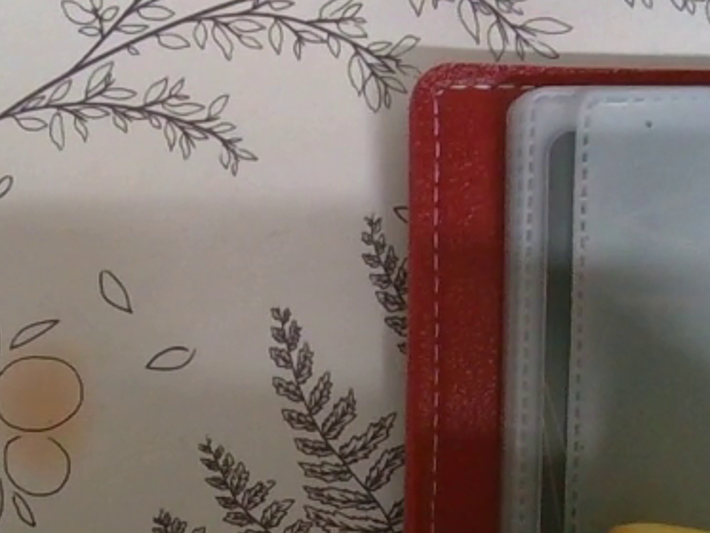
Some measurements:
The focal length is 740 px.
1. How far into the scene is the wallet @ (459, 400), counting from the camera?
About 9.9 cm from the camera.
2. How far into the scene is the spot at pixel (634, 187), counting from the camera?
About 9.7 cm from the camera.
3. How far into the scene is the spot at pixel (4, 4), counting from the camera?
About 10.3 cm from the camera.
